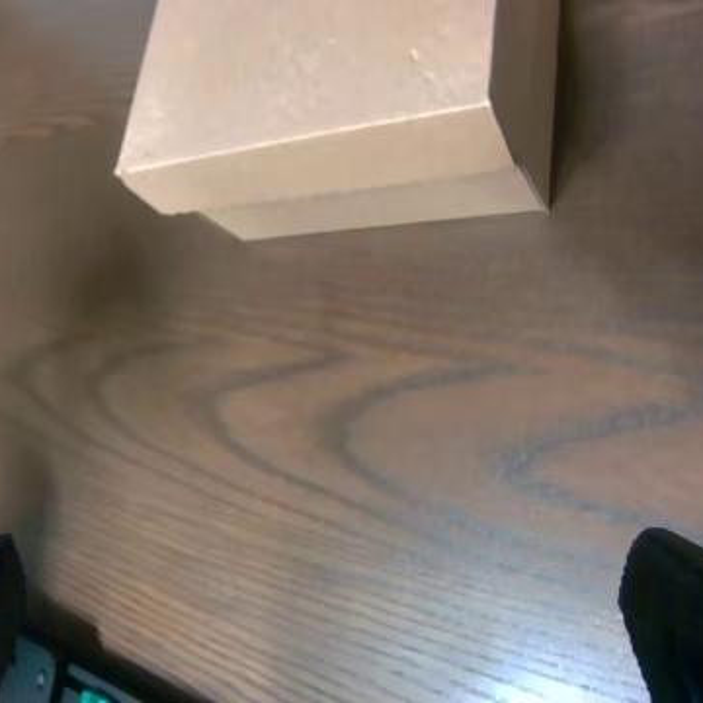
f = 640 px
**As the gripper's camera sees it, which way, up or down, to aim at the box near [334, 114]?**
up

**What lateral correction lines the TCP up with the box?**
right 0.5 cm

